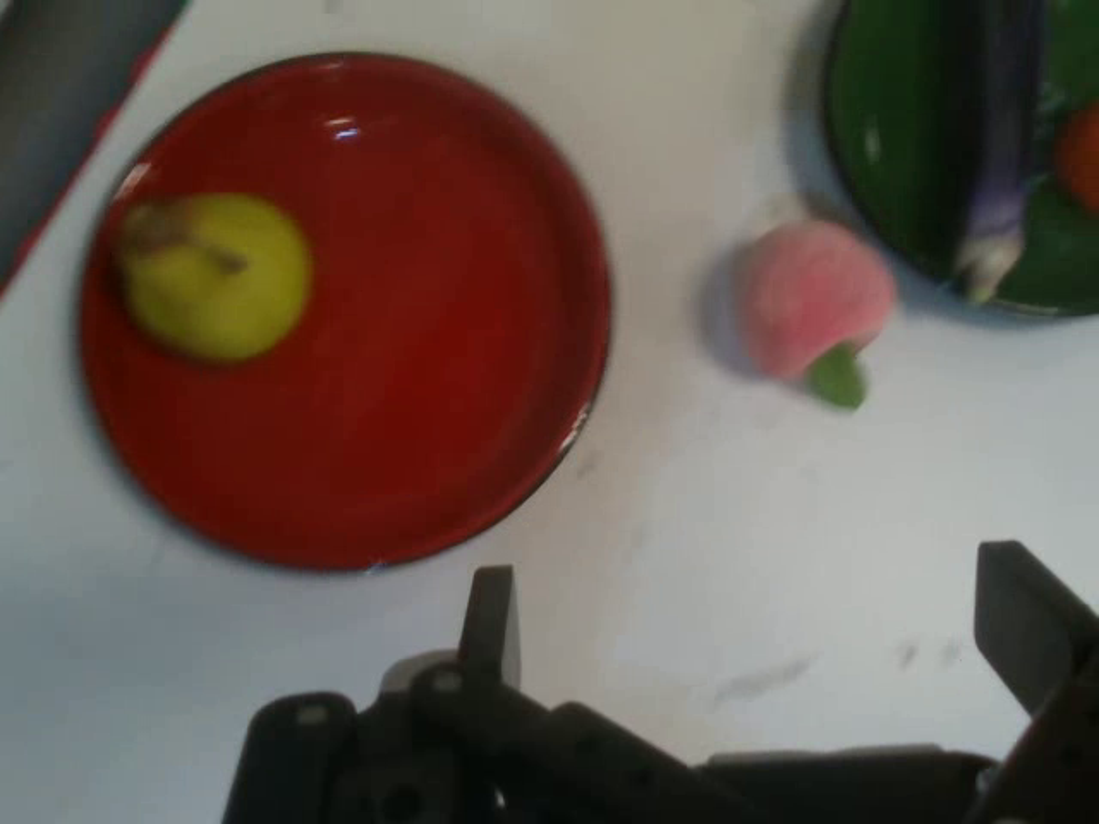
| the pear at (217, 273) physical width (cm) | 8.3 |
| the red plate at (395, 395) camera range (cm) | 49.7 |
